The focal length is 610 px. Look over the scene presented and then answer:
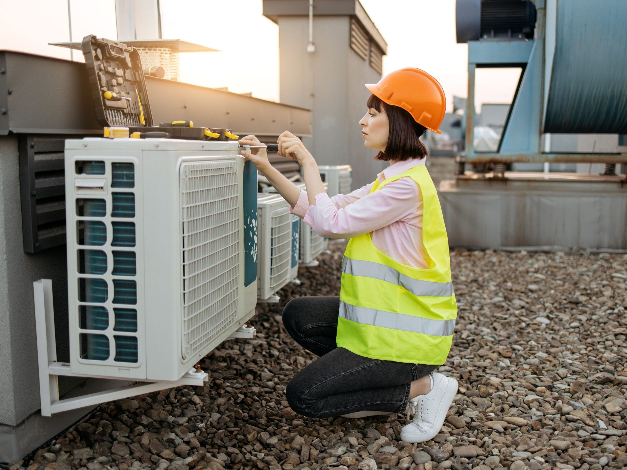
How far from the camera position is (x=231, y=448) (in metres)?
2.33

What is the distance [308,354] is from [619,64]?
177 inches

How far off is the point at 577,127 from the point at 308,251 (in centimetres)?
393

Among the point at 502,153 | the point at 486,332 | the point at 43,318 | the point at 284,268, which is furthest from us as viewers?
the point at 502,153

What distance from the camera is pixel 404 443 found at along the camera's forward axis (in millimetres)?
2384

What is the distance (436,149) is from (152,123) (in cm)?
2409

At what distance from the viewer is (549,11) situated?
6063mm

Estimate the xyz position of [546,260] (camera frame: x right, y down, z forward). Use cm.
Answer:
(227, 25, 594)

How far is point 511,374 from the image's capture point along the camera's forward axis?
127 inches

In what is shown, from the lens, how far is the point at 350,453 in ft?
7.55

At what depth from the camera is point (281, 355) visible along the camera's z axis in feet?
11.2

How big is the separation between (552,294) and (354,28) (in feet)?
16.4

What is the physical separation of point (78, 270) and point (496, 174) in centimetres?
591

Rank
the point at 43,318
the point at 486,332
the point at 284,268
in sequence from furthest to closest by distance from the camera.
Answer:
1. the point at 486,332
2. the point at 284,268
3. the point at 43,318

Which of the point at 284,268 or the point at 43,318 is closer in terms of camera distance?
the point at 43,318

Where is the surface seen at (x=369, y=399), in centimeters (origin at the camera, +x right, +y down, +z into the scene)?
(22, 63, 235)

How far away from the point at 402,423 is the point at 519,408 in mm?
625

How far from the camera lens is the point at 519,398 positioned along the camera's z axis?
288 cm

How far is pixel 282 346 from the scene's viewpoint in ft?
11.7

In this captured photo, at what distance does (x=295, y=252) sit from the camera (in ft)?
11.9

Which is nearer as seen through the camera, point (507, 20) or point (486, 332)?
point (486, 332)

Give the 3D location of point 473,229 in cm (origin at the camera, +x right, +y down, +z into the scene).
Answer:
(171, -6, 654)

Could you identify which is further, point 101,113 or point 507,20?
point 507,20
